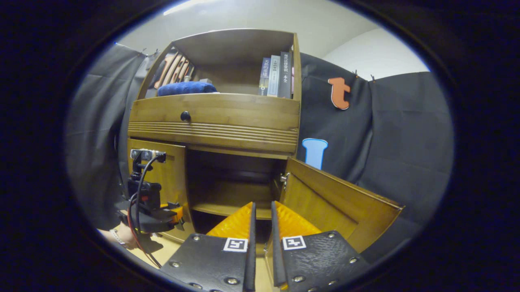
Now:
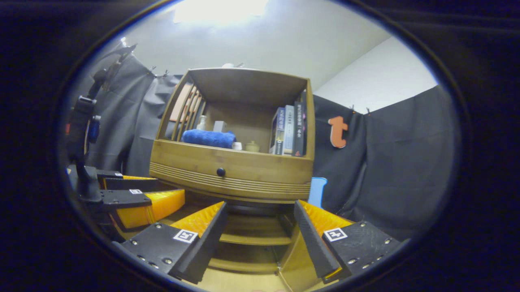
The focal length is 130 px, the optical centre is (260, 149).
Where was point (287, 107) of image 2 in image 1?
[273, 56]
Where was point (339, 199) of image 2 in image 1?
[342, 168]
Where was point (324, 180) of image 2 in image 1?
[324, 142]
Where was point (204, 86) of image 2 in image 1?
[188, 51]
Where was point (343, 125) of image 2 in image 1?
[345, 86]
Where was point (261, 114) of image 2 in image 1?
[251, 73]
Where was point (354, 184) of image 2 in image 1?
[359, 153]
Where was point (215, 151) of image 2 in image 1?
[182, 97]
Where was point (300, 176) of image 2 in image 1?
[281, 119]
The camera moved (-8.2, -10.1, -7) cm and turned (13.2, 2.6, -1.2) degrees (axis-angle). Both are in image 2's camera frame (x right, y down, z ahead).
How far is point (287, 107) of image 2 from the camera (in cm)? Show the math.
Same point in image 1: (273, 56)
Lens distortion: too large to triangulate
Estimated depth ≈ 56.0 cm
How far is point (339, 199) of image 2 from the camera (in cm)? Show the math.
Same point in image 1: (342, 168)
Lens distortion: too large to triangulate
Estimated depth ≈ 72.0 cm
